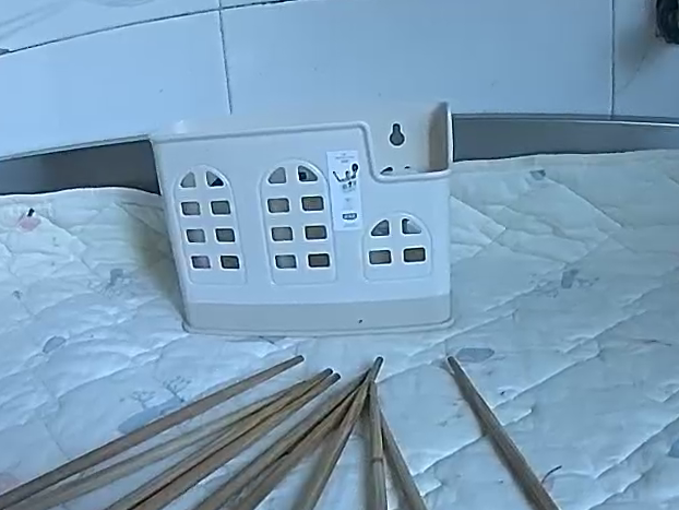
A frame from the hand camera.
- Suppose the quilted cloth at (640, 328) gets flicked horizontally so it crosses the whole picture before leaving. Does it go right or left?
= left
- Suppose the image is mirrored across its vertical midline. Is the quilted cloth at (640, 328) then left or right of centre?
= left
